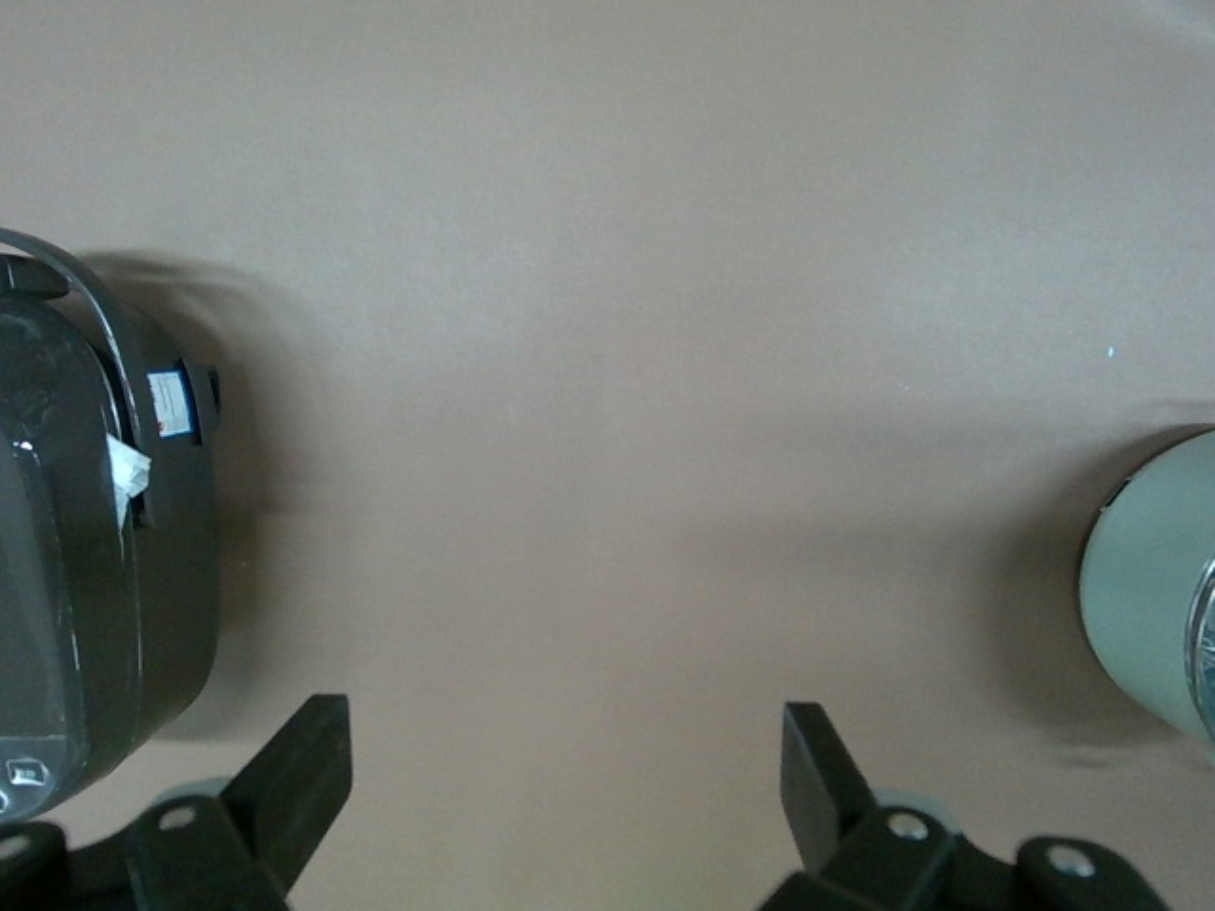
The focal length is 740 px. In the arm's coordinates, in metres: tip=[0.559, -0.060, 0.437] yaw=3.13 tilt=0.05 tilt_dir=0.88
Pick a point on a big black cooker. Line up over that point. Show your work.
Big black cooker: pixel (76, 551)
Going straight down, the gripper lands at: (617, 472)
Error right in the image ≈ -0.331 m
Error up in the image ≈ -0.020 m
Image right, in the arm's axes = (cos(yaw), sin(yaw)) = (cos(3.13), sin(3.13)) = (-1.000, 0.012)
Image up, in the arm's axes = (-sin(yaw), cos(yaw)) = (-0.012, -1.000)
Move = error right · image right + error up · image up = -0.331 · (-1.000, 0.012) + (-0.020) · (-0.012, -1.000) = (0.331, 0.016) m
Target = tip + move = (0.559, -0.060) + (0.331, 0.016) = (0.890, -0.044) m
Length of the move = √(0.331² + 0.016²) = 0.331 m
Lined up before the move (within 0.02 m)? 0.331 ≥ 0.02, so no
